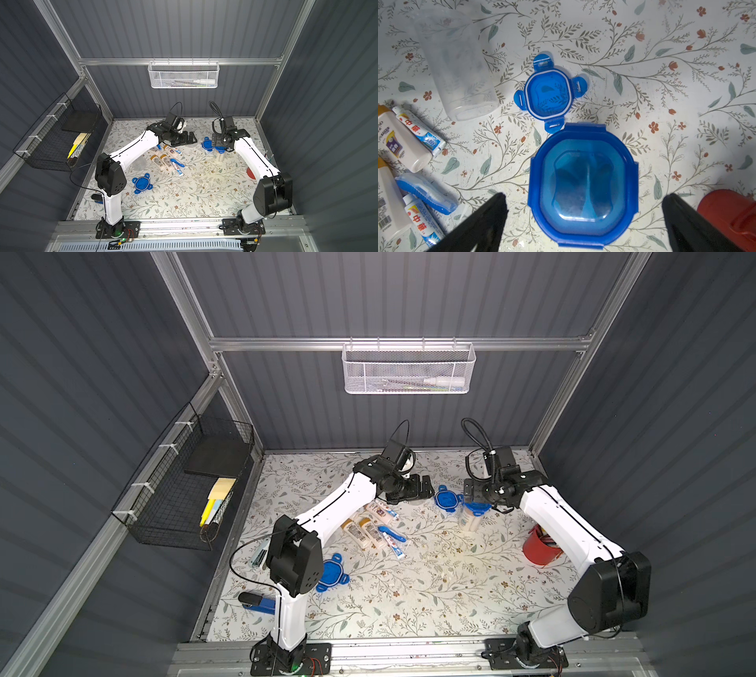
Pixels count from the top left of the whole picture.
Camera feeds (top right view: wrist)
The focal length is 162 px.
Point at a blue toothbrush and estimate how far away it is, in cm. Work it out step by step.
Location: (426, 193)
Edge pixels: (399, 174), (456, 209)
Size in pixels = √((456 − 399)² + (209 − 174)²) = 67 px
Real size ≈ 10.7 cm
Depth = focal length × real size ÷ size in pixels = 162 × 10.7 ÷ 67 = 25.9 cm
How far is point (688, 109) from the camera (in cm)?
27.9
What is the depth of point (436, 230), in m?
0.256
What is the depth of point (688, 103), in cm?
28.1
